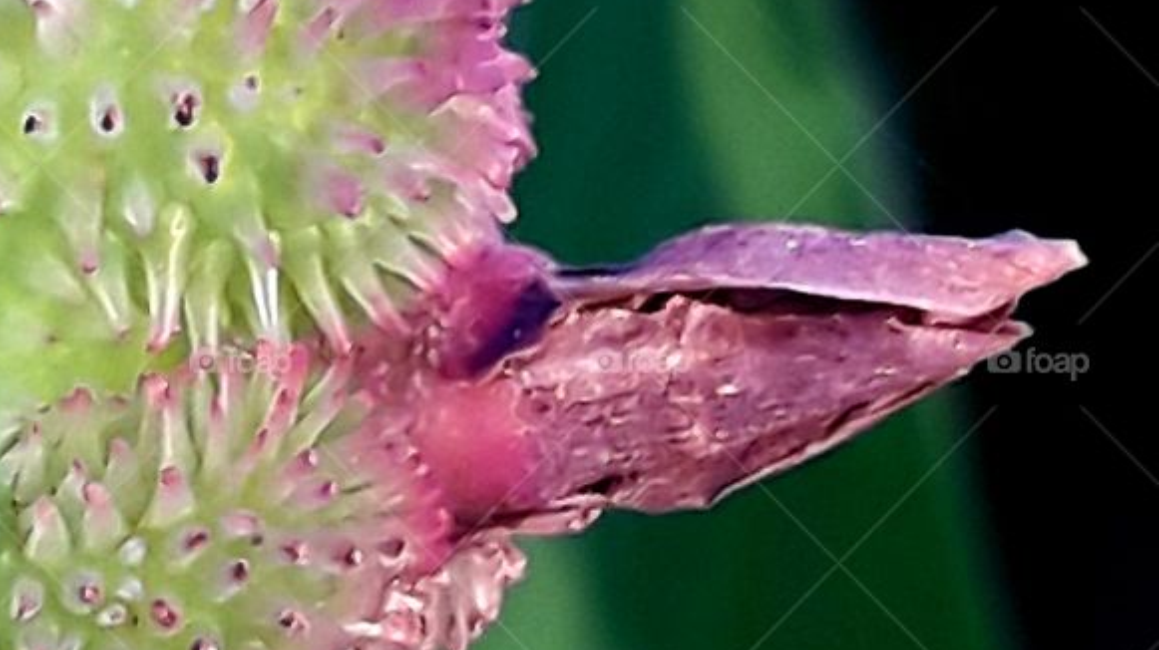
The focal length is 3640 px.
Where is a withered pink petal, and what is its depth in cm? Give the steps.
Location: (699, 363)
Endpoints: (417, 435), (1082, 262)
Apparent size = sqrt((1082 - 417)^2 + (435 - 262)^2) = 687 px
Actual size: about 1.4 cm
Distance from the camera = focal length * actual size / apparent size = 3640 * 1.4 / 687 = 7.4 cm
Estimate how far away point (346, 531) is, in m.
0.071
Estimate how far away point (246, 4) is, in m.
0.070
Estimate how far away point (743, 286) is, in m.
0.071
